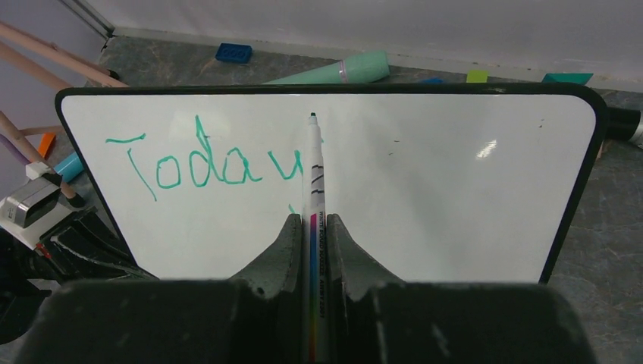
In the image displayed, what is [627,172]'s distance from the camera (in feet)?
1.206

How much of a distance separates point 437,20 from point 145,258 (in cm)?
47.4

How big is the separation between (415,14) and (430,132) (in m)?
0.295

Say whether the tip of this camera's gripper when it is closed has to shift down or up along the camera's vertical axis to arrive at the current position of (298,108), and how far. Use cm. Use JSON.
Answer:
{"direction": "up", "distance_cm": 7.1}

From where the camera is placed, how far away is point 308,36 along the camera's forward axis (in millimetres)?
546

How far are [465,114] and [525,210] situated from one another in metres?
0.081

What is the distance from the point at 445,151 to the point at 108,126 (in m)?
0.287

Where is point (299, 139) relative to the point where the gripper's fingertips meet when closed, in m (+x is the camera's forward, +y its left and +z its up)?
(0.095, 0.014, 0.050)

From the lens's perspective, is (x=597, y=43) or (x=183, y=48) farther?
(x=183, y=48)

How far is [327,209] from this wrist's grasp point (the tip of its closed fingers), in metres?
0.120

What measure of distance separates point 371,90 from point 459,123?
0.195 ft

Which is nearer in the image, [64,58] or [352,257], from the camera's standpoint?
[352,257]

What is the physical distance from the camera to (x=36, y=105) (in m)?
0.662

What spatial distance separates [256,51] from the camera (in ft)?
1.911

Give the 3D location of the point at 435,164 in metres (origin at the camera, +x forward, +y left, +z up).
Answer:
(0.224, -0.079, 0.013)

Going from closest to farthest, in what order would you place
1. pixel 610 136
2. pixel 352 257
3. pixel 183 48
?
pixel 352 257 → pixel 610 136 → pixel 183 48

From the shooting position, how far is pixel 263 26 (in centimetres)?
56.0

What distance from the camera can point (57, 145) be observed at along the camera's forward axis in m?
0.642

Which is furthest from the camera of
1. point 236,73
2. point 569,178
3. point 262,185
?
point 236,73

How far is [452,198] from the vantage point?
233 millimetres

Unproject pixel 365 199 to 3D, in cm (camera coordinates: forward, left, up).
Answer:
(25.4, -3.5, -1.3)

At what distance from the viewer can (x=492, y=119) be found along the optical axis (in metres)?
0.201

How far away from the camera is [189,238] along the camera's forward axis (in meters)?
0.342

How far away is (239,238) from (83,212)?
225mm

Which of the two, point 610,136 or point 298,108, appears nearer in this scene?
point 298,108

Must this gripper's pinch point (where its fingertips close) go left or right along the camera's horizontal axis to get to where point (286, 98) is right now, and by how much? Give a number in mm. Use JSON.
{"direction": "left", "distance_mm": 23}

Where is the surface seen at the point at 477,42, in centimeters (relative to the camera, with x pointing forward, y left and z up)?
(44.0, -21.3, 19.1)
